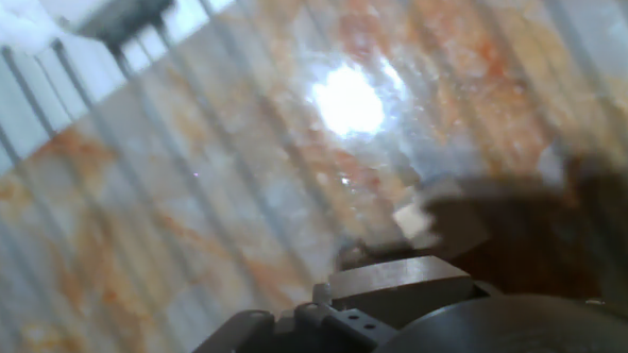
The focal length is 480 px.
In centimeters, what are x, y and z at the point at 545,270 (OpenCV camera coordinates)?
(18.2, 7.4, 37.8)

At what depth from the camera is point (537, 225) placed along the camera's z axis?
37.5 cm

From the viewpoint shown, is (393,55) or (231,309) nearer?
(393,55)

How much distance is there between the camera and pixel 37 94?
0.427 m

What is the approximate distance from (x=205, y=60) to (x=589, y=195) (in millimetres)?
322

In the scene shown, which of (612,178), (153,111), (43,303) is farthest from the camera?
(43,303)

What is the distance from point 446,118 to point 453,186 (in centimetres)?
6.6

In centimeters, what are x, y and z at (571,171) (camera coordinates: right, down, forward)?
(19.7, -0.4, 36.8)

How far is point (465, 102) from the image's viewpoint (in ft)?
1.225

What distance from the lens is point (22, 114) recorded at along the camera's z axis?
1.415ft

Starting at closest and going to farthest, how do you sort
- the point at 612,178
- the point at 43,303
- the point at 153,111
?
the point at 612,178 → the point at 153,111 → the point at 43,303

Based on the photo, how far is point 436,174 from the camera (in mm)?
383

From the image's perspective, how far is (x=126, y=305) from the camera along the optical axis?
1.418 feet

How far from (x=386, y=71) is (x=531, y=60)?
109mm

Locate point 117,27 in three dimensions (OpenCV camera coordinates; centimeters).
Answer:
(-16.1, -12.2, 39.8)

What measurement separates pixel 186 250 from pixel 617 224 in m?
0.349

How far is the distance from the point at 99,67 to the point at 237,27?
12.7 centimetres

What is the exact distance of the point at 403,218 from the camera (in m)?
0.343

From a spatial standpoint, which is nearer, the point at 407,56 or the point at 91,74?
the point at 407,56

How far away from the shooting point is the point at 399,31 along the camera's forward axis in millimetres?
375

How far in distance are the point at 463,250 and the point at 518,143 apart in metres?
0.099

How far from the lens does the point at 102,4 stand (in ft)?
1.156
